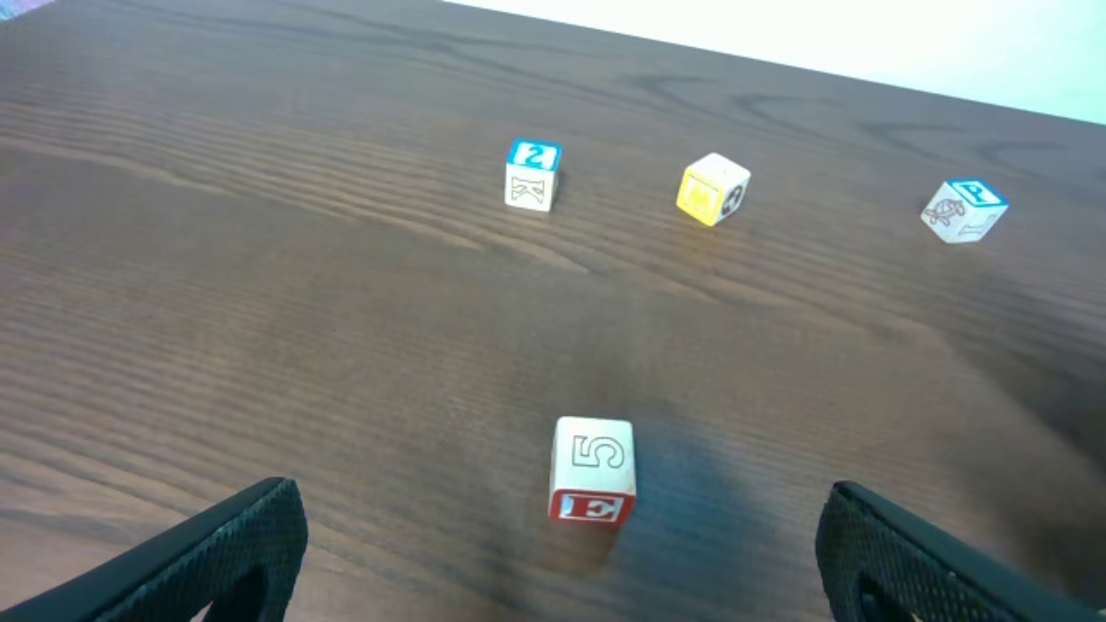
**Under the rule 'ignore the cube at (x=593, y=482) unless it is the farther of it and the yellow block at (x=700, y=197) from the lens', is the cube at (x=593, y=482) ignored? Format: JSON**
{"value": "yes"}

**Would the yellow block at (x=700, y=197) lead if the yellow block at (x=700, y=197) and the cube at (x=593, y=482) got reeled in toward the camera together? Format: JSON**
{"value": "no"}

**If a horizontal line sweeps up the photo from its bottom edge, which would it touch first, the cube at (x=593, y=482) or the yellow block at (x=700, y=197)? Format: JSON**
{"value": "the cube"}

